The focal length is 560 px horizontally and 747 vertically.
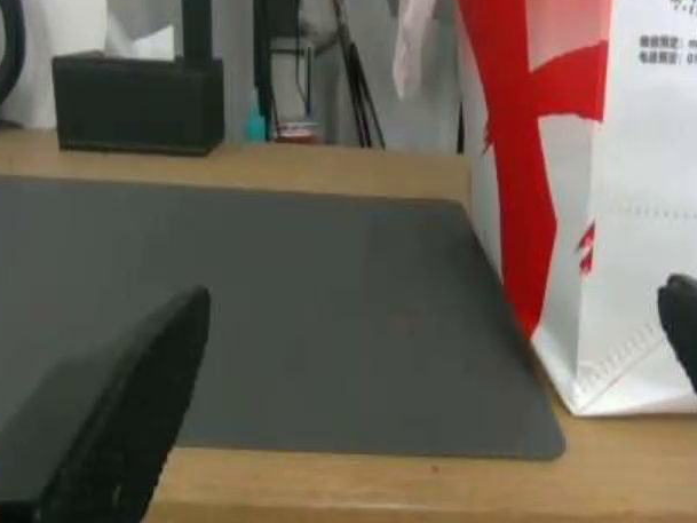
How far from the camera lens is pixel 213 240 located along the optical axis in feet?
1.730

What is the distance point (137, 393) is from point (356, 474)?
0.196 m

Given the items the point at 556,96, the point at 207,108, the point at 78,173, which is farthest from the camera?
the point at 207,108

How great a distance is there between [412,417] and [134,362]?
0.778ft

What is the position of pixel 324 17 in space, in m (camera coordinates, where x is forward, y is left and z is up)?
(2.813, 0.117, 0.915)

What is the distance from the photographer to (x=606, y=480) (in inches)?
10.72

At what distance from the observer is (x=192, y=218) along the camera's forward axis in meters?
0.581

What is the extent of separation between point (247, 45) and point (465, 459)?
53.69 inches

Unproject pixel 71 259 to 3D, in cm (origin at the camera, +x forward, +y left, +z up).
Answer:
(48.8, 23.1, 0.2)

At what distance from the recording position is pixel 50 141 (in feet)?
2.772

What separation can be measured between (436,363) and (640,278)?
0.420 ft

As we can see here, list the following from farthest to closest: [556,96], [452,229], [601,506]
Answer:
1. [452,229]
2. [556,96]
3. [601,506]

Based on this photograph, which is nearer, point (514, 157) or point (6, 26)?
point (514, 157)

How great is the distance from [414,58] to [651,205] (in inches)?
6.55

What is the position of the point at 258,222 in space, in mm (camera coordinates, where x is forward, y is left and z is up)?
(575, 90, 29)

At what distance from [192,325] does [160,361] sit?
15 millimetres

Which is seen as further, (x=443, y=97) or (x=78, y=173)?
(x=443, y=97)

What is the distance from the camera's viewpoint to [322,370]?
35.0 cm

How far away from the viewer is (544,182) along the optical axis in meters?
0.312

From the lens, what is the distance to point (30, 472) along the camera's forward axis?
0.073 m

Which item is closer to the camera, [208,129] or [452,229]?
[452,229]

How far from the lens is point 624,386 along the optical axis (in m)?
0.304

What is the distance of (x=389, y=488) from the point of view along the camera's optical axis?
0.267 meters
